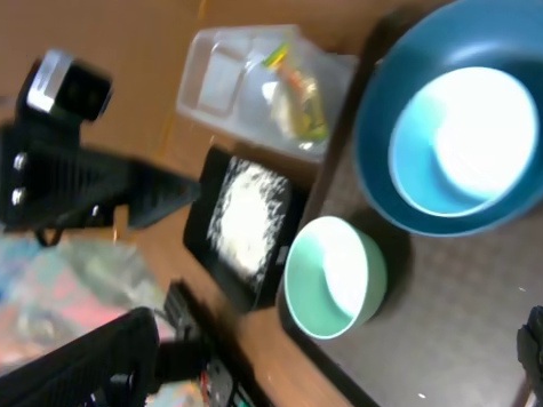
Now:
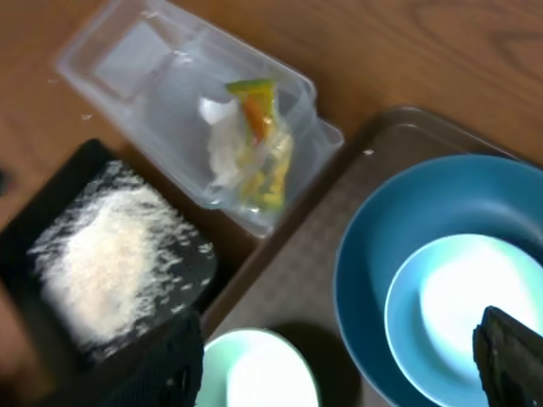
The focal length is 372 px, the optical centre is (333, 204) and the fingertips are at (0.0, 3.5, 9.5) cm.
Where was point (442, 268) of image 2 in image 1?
[445, 112]
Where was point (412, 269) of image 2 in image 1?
[412, 126]
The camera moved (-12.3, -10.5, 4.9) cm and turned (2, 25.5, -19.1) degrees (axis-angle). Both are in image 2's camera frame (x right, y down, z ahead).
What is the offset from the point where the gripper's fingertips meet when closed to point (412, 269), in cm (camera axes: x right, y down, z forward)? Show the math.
Match in image 1: (412, 126)
Lens distortion: small
Corrected for the turn = (412, 126) rotated by (-2, -25.5, 19.1) degrees = (266, 142)
Disparity in x = 266 - 412 = -146 px
Pixels from centre = 266 - 333 = -67 px
Depth = (focal length * move right - pixels from centre * move ahead) / disparity = (372 * (-12.3) - (-67) * 4.9) / (-146) = (-4575.6 - (-328.3)) / (-146) = -4247.3 / (-146) = 29.1 cm
Right of the camera = (x - centre x) * depth / focal length = (412 - 333) * 29.1 / 372 = 6.2 cm
Down from the camera = (y - centre y) * depth / focal length = (269 - 204) * 29.1 / 372 = 5.1 cm
Offset = (right, down, depth) - fingertips = (6.2, 5.1, 29.1) - (0.0, 3.5, 9.5) = (6.2, 1.6, 19.6) cm
Would the fingertips close on that exact spot? no
